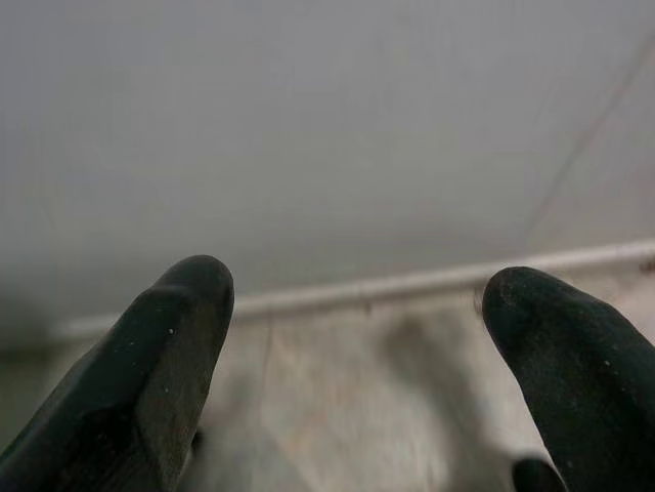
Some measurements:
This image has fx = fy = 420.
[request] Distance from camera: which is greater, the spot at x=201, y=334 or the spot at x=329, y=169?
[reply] spot at x=329, y=169
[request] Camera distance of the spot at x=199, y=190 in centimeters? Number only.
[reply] 39.2
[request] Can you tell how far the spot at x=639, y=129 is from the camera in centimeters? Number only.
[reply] 40.0
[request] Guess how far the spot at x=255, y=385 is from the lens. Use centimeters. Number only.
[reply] 70.6
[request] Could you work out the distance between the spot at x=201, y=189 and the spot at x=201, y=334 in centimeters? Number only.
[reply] 33.5
